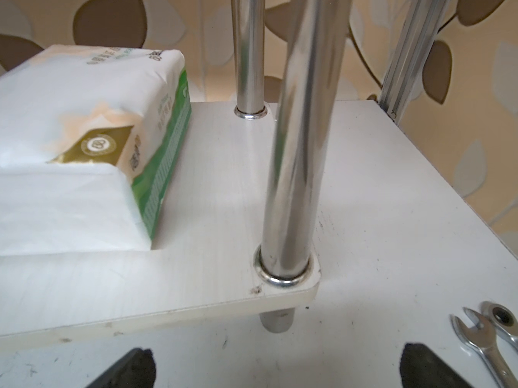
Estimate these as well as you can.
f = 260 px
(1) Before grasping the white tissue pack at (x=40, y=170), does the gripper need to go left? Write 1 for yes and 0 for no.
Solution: 1
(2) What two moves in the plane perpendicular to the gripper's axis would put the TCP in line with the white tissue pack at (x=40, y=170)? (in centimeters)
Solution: left: 8.8, up: 5.9
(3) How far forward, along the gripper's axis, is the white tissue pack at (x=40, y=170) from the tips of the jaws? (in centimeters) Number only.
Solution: 3.1
